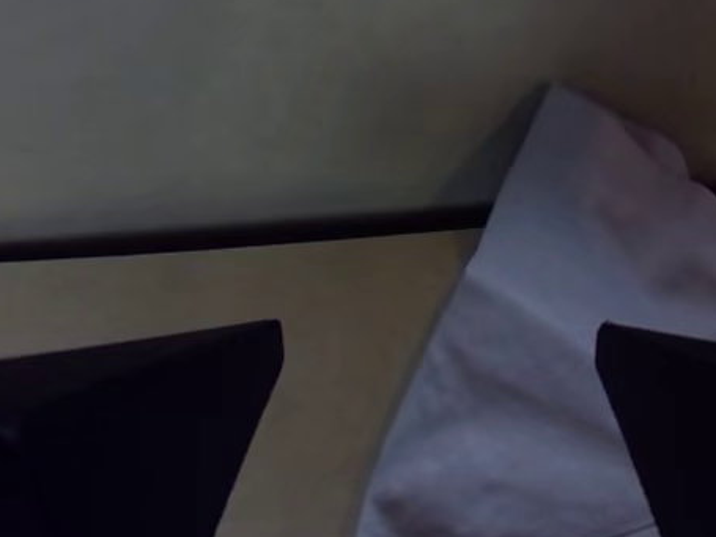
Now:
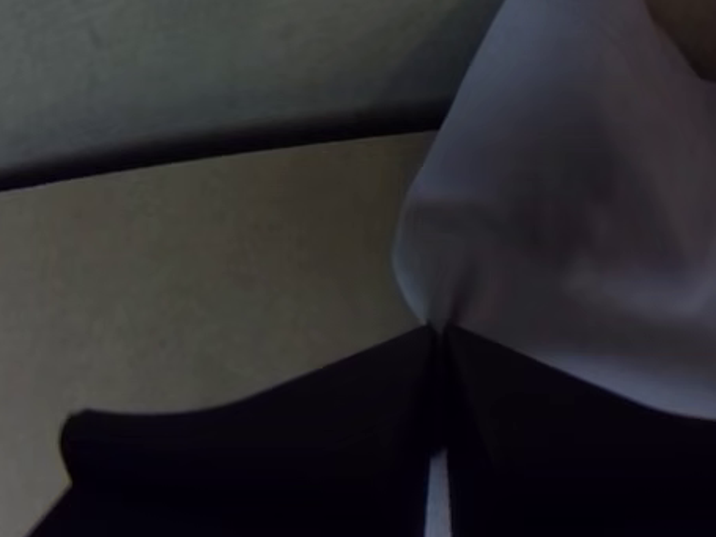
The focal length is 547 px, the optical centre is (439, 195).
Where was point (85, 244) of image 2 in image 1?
[171, 304]
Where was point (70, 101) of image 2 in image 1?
[159, 195]
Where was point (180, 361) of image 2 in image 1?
hidden
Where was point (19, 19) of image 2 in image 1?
[135, 138]
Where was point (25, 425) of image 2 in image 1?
hidden
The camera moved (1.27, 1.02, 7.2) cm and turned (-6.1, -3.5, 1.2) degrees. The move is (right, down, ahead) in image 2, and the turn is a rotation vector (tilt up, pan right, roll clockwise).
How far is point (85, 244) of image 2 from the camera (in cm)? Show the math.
In image 1: (171, 304)
Lens distortion: too large to triangulate
Depth ~ 14.7 cm
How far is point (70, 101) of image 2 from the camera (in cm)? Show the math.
In image 1: (159, 195)
Lens distortion: too large to triangulate
Depth ~ 14.5 cm
